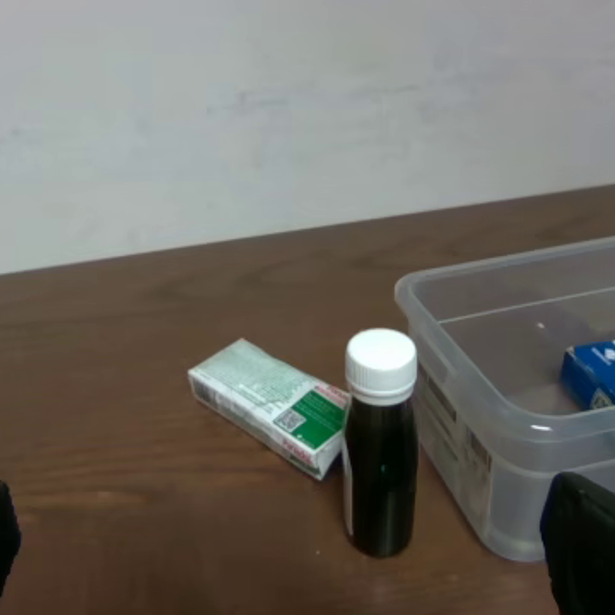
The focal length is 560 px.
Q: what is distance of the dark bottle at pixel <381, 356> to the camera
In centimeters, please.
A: 22.7
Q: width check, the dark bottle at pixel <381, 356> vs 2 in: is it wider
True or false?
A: False
